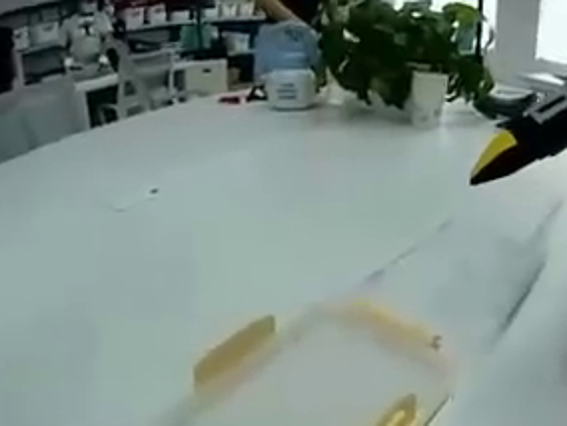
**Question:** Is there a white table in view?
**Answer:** Yep.

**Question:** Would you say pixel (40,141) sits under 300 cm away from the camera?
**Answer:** Yep.

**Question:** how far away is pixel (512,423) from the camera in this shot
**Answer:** 18.8 cm.

